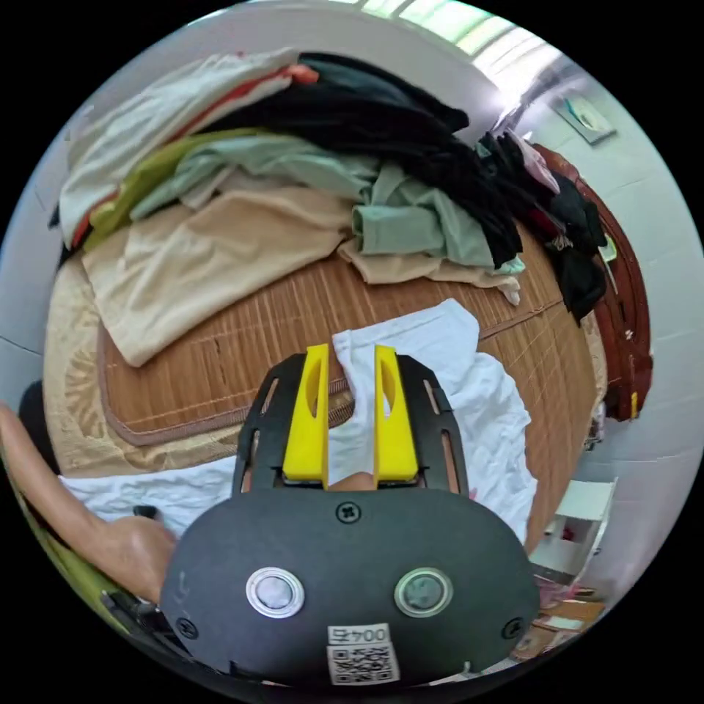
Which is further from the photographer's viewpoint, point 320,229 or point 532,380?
point 532,380

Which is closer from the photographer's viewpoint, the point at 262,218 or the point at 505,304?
the point at 262,218

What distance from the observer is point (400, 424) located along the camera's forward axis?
7.4 centimetres

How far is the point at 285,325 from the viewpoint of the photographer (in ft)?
0.77

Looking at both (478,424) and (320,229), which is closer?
(320,229)

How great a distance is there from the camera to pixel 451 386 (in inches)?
12.13

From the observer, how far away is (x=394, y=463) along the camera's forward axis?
6.3 centimetres

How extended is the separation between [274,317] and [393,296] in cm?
17.0

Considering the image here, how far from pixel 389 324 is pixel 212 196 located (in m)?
0.28

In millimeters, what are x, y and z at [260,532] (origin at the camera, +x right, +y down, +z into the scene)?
(-25, 45, 38)

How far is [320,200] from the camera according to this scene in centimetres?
20.2

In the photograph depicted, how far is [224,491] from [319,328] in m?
0.23

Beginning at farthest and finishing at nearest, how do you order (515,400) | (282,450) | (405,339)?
(515,400), (405,339), (282,450)

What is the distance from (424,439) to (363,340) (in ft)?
0.67

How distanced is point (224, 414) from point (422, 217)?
35.2 cm

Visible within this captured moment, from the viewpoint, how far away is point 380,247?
243 millimetres

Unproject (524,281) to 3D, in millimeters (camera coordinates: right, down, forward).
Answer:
(550, -245, 499)

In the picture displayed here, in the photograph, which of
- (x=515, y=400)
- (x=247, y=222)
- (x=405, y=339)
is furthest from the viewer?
(x=515, y=400)

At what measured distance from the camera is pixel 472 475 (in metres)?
0.31

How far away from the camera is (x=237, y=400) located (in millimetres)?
206

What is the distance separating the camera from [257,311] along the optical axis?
0.22 m

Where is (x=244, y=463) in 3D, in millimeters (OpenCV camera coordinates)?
(-40, 38, 62)

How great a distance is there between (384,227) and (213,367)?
26.5 cm
